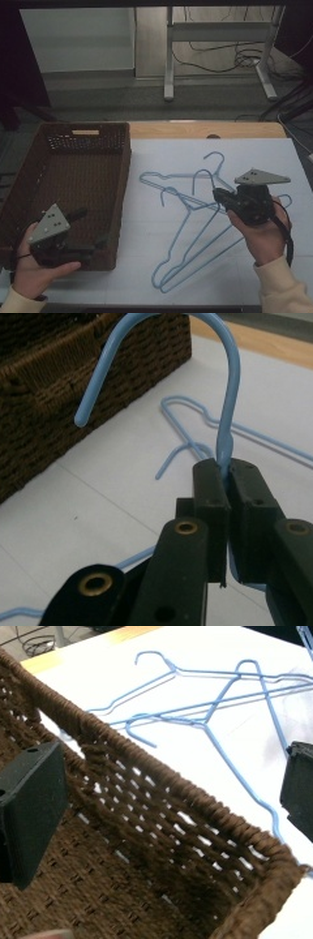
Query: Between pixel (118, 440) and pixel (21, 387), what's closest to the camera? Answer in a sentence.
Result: Pixel (21, 387) is in front.
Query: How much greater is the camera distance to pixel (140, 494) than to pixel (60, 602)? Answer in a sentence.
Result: Pixel (140, 494) is farther by 23.1cm.
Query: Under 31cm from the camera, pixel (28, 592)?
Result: yep
